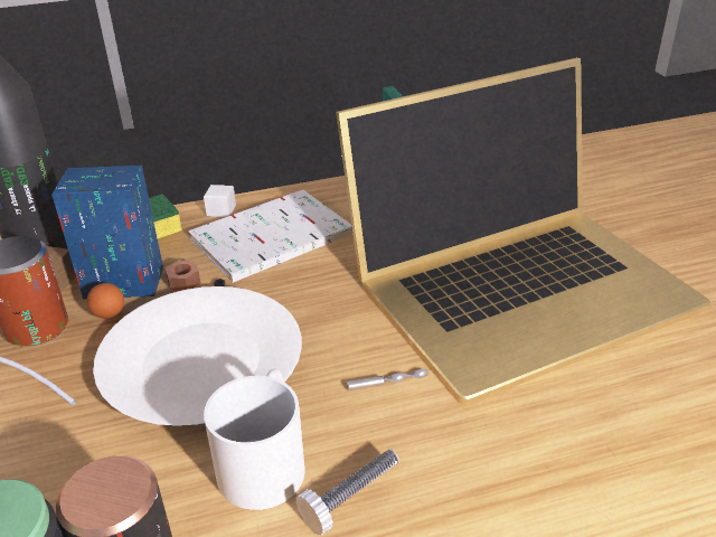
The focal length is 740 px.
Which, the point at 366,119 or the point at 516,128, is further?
the point at 516,128

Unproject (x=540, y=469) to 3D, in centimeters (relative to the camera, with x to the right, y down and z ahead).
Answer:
(17.0, 18.7, 69.2)

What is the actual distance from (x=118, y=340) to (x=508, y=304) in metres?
0.451

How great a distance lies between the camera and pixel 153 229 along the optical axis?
36.48 inches

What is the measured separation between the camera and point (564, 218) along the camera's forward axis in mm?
1026

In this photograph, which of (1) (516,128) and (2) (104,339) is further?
(1) (516,128)

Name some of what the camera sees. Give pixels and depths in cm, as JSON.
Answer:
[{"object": "nut", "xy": [182, 275], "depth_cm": 92.0}, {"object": "can", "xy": [22, 290], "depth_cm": 80.0}, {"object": "plate", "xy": [192, 351], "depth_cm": 82.8}]

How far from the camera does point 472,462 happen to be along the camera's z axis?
2.295 feet

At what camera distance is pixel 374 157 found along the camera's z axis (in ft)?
2.860

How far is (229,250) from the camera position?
3.211ft

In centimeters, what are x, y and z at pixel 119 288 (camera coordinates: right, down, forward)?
(-29.7, 2.4, 90.9)

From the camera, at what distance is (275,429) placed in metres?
0.711

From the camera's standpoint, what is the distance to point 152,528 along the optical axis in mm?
547

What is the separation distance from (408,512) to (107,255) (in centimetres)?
47.4

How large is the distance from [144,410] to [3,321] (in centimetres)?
21.9

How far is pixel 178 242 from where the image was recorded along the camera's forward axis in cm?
102.0

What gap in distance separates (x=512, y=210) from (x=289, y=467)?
1.630 ft
